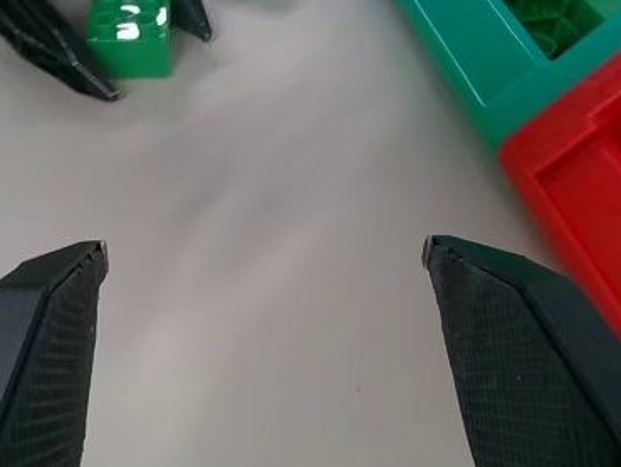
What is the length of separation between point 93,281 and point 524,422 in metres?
0.060

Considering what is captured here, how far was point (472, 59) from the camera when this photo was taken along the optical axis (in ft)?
0.748

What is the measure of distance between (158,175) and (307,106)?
67mm

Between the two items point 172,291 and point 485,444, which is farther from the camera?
point 172,291

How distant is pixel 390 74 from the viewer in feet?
0.912

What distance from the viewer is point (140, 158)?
9.30 inches

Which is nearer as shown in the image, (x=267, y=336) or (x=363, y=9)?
(x=267, y=336)

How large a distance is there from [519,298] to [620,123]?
135mm

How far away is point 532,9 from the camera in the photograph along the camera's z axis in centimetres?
24.4

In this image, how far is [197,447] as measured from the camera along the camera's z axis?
0.181 m

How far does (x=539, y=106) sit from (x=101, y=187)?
0.144 m

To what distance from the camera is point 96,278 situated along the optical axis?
0.097 m

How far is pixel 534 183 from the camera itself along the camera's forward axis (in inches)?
7.76

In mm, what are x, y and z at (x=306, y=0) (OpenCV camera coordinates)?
(-2, -105, 298)

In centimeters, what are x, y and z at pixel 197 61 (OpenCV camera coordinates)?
(-4.6, -7.0, 26.5)

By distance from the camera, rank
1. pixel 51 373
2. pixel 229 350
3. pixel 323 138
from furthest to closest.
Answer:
pixel 323 138
pixel 229 350
pixel 51 373

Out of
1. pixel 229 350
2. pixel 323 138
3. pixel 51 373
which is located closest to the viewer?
pixel 51 373

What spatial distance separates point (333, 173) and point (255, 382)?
0.285 ft

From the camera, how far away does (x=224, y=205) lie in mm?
233

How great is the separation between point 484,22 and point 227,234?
11.2cm

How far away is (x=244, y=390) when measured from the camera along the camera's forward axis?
0.193 m

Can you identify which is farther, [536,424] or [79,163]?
[79,163]

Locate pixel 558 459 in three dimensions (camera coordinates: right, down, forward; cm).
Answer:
(2.5, 2.3, 7.0)
